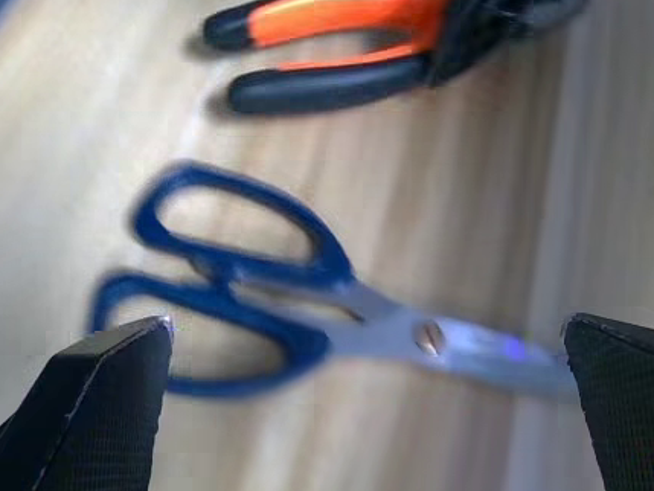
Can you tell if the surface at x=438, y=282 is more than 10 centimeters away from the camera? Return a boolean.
True
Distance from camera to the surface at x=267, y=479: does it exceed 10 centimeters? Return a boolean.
True
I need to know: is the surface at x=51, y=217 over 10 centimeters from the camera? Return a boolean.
True
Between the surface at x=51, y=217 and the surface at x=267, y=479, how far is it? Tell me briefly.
Looks like 11.6 centimeters.
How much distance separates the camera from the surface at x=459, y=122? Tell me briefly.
I'd estimate 23.3 centimeters.
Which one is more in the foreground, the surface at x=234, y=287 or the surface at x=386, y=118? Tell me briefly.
Going with the surface at x=234, y=287.
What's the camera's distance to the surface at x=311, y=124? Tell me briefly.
Close to 23.0 centimeters.
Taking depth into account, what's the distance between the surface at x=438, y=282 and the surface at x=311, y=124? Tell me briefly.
7.7 centimeters or so.
